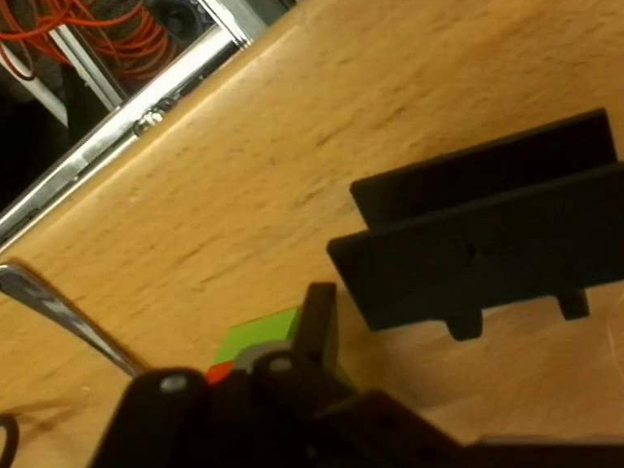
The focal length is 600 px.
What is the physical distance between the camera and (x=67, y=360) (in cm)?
26.6

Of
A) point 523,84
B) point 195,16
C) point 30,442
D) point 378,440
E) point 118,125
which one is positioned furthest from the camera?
point 195,16

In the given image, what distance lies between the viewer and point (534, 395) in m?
0.215

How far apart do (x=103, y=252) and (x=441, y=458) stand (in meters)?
0.172

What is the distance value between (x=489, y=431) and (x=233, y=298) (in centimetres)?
11.3

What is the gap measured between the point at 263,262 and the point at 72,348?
10.2cm

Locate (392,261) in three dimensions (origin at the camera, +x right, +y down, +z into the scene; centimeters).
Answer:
(2.2, 0.7, 15.9)

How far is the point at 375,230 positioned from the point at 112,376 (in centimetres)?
16.0

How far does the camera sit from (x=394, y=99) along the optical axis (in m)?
0.164

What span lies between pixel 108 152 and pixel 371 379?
36.0 cm

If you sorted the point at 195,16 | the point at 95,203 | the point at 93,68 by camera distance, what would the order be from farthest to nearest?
the point at 93,68 > the point at 195,16 > the point at 95,203

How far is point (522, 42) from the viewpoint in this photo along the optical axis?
0.147 meters

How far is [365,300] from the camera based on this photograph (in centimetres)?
16.9

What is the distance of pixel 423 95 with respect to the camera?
0.531 ft

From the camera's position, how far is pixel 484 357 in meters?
0.210

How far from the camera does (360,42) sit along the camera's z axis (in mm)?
158

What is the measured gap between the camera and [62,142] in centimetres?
136.4

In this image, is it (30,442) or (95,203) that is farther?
(30,442)

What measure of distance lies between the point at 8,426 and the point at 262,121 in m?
0.201

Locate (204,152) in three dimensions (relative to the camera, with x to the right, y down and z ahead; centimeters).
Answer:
(-3.3, -2.5, 19.0)

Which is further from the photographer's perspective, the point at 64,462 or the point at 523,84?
the point at 64,462

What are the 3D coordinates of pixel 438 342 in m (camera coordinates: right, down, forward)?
(0.045, 0.039, 0.211)

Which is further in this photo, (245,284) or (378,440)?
(245,284)
